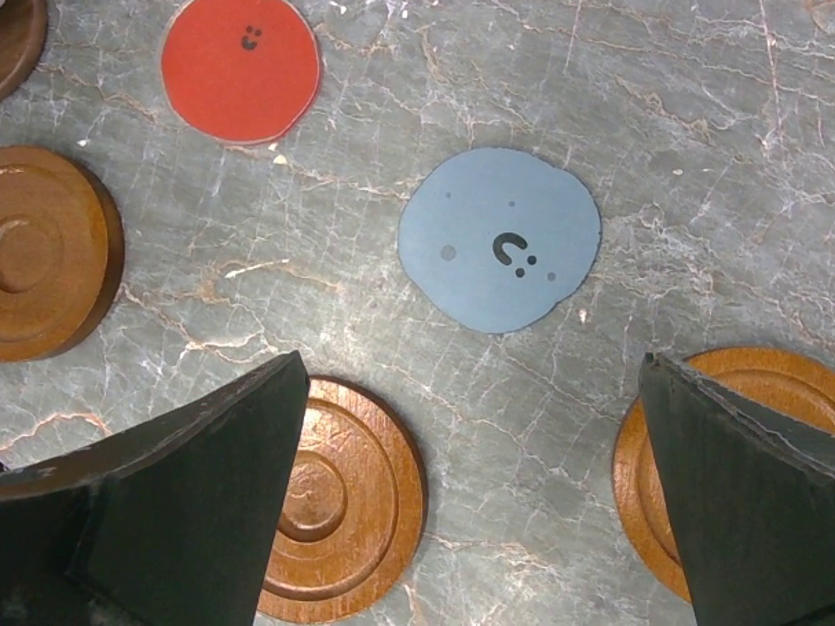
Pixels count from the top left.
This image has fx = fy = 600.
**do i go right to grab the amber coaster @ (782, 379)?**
yes

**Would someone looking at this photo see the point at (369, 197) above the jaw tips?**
Yes.

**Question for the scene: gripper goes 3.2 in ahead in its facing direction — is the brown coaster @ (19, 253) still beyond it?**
yes

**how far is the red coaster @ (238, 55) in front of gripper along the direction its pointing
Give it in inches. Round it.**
Roughly 8 in ahead of the tips.

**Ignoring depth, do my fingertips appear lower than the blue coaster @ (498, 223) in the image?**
Yes.

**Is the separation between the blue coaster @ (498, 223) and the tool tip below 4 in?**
no

